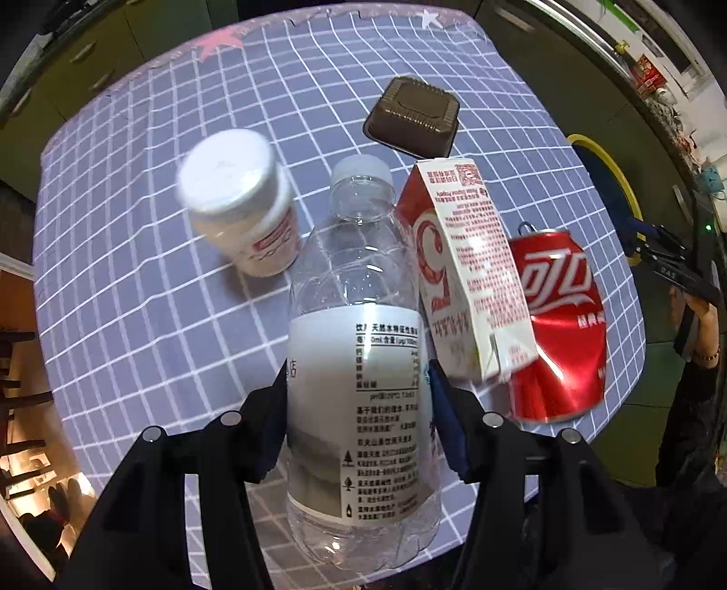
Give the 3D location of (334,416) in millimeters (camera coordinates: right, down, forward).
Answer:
(-8, 35, 76)

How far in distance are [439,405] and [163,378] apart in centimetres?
16.1

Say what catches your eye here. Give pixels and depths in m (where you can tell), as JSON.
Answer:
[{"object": "empty clear water bottle", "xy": [359, 363]}, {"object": "dented red cola can", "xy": [559, 327]}, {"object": "small white lidded jar", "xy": [241, 204]}, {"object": "blue-and-white checked tablecloth", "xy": [136, 282], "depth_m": 0.146}, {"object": "red-and-white carton", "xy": [464, 272], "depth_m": 0.119}, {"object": "brown plastic tray", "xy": [411, 118], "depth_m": 0.149}]

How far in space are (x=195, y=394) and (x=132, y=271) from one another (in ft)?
0.32

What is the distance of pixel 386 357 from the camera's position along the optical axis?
0.266 ft

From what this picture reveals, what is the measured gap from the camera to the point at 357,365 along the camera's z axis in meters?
0.08

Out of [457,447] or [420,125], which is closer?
[457,447]

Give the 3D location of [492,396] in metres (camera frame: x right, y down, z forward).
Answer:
(0.088, 0.066, 0.163)

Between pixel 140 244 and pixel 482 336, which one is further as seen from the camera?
pixel 140 244

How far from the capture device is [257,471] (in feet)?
0.20

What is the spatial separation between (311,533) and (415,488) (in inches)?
1.59

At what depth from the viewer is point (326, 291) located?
9.4 cm

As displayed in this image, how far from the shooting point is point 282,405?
91mm

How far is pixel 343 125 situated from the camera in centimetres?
18.2

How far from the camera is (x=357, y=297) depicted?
0.294ft

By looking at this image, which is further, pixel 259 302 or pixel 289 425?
pixel 259 302

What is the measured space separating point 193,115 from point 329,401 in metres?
0.25

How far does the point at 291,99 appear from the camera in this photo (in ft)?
0.60
